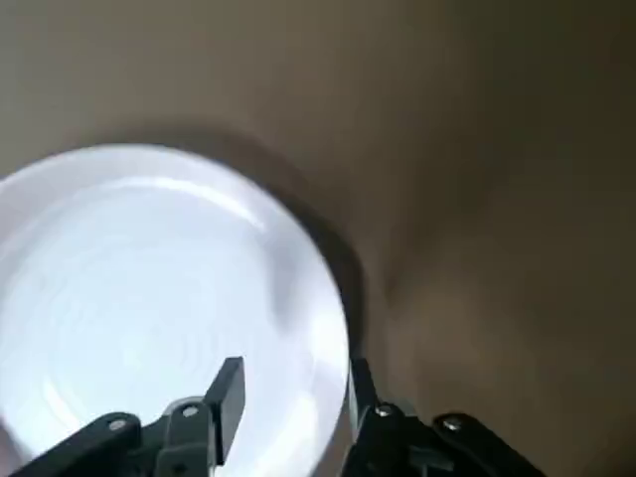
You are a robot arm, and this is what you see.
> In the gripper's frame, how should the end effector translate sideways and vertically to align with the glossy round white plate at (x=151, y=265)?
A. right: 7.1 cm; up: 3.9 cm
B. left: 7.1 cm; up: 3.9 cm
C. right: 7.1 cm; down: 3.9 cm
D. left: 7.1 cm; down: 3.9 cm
B.
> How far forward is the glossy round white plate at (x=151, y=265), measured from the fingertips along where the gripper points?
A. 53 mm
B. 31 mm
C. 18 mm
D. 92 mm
B.
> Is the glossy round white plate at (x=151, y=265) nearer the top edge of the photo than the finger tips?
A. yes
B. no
A.
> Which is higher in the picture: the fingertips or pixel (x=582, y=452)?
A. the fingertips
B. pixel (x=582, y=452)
A.
